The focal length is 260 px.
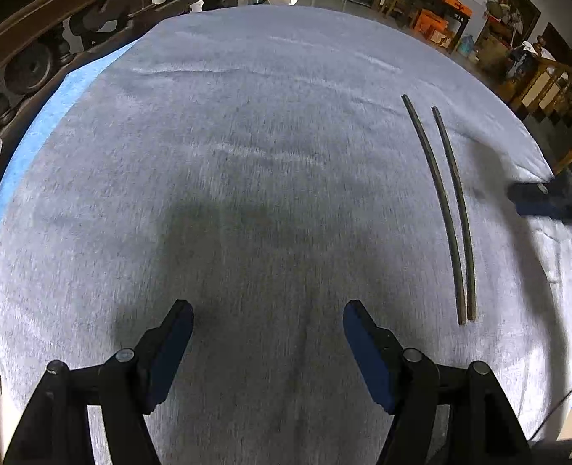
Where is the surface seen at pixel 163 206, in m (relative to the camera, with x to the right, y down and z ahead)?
(-0.074, -0.016, 0.143)

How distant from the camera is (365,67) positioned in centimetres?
26.8

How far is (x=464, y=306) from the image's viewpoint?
0.151 m

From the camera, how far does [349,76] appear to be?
24.7 cm

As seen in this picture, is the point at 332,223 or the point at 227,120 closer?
the point at 332,223

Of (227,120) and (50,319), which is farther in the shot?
(227,120)

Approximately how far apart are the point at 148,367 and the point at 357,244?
0.131 m

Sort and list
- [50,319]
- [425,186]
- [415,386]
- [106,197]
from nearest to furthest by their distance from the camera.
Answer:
[415,386] < [50,319] < [106,197] < [425,186]

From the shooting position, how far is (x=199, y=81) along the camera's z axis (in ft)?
0.660

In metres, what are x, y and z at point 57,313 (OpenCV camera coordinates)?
(-0.133, 0.048, 0.102)

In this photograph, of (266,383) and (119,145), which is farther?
(119,145)

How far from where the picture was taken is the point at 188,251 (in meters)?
0.135

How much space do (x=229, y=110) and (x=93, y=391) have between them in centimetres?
20.2

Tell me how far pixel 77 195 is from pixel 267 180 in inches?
5.29

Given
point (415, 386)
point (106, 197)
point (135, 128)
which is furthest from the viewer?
point (135, 128)

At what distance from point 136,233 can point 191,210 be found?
36 millimetres

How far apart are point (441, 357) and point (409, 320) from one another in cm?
3.9

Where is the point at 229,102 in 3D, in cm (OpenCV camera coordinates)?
(-4.5, -10.9, 19.3)

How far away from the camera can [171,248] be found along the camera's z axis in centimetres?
13.4

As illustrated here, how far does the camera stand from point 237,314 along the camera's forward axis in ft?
0.413

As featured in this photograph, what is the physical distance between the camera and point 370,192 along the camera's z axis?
0.175 m

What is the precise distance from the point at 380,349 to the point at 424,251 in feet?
0.358

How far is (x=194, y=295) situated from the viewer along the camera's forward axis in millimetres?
126
